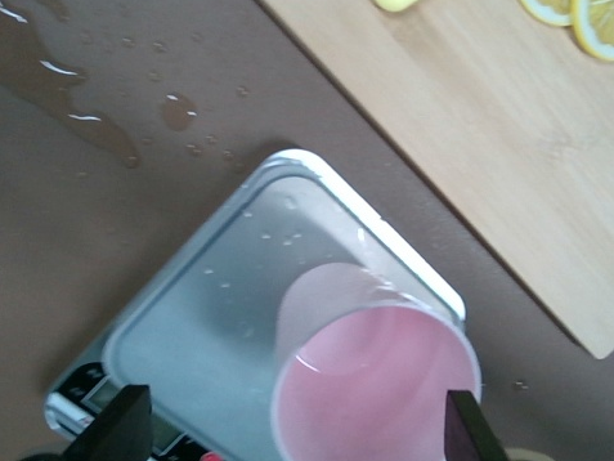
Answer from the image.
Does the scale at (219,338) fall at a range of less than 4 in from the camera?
no
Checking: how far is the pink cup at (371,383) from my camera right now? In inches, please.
Maybe 9.6 in.
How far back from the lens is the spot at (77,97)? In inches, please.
Estimated at 10.1 in.
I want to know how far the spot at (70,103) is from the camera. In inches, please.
10.1 in, roughly.
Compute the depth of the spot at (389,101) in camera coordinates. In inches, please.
Estimated at 10.1 in.
